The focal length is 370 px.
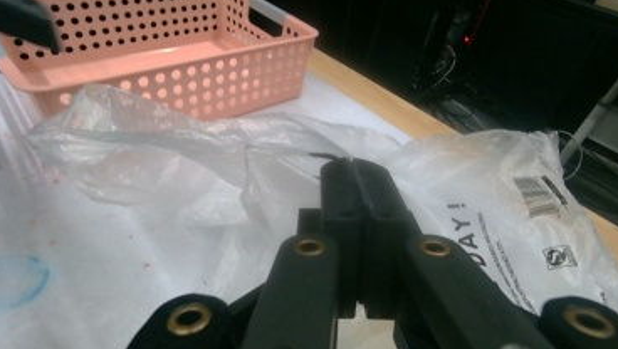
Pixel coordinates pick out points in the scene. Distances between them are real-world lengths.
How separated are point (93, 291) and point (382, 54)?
141.8 cm

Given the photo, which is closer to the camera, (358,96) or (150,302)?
(150,302)

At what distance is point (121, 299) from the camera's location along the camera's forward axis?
24.5 cm

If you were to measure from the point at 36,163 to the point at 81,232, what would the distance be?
99 mm

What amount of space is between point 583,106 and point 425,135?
1287 mm

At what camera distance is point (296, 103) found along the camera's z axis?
0.460 metres

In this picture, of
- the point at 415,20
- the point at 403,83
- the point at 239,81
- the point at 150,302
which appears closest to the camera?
the point at 150,302

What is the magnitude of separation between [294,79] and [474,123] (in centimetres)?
158.9

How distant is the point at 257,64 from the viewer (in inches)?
15.31

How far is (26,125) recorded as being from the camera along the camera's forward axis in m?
0.365

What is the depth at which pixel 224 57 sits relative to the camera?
14.01 inches

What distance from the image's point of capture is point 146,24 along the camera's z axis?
48.8cm

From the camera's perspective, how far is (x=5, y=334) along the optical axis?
0.221 m

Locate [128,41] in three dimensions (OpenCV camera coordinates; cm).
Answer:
(-23.4, -17.4, 48.4)

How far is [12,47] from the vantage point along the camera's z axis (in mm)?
409

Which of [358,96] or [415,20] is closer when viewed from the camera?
[358,96]

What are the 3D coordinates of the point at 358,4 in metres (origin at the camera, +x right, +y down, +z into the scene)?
(0.183, -0.626, 1.338)

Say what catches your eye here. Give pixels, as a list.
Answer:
- bag [219, 161]
